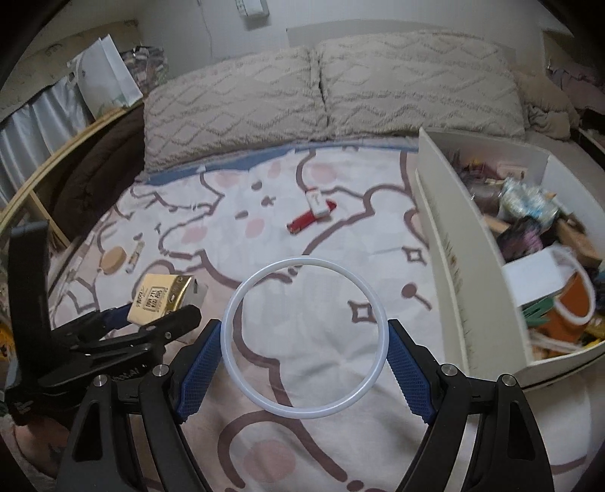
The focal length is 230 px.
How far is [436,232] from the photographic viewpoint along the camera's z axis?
0.22 meters

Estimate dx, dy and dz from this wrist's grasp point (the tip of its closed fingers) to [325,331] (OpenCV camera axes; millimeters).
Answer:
(19, 31, 87)

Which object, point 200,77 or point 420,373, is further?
point 200,77

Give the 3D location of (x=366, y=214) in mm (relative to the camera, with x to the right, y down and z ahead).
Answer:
(87, -64, 314)

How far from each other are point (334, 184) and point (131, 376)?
366mm

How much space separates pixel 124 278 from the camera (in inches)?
13.39

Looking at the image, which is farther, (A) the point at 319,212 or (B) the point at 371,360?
(A) the point at 319,212

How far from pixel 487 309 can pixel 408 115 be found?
23.00 inches

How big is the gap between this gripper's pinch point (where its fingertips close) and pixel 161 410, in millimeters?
92

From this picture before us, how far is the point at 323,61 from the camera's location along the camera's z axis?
0.53m

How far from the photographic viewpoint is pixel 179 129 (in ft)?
1.95

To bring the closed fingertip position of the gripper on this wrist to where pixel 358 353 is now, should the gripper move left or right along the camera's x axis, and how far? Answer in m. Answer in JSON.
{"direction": "right", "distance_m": 0.048}

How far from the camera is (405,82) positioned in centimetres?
46.1

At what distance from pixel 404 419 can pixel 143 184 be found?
802 mm

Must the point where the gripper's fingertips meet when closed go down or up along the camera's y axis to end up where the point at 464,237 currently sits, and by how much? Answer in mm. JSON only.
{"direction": "up", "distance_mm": 55}

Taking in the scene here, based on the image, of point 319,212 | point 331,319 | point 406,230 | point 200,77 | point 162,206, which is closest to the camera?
point 331,319

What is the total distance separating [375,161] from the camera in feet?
1.19

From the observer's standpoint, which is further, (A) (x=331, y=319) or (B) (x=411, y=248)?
(B) (x=411, y=248)

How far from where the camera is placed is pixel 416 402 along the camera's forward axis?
0.211ft

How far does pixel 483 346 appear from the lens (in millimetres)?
114

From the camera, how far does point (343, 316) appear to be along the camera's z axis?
0.733 feet

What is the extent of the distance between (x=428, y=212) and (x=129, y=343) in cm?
30.6

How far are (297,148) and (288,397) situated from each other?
18.58 inches

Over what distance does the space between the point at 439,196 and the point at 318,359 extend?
0.20 meters

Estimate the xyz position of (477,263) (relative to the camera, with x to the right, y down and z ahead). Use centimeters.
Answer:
(12.4, 0.2, 13.4)

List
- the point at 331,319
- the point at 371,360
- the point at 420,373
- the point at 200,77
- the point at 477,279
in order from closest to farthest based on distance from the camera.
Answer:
the point at 420,373
the point at 477,279
the point at 371,360
the point at 331,319
the point at 200,77

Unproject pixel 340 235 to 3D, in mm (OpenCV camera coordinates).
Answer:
(47, -32, 299)
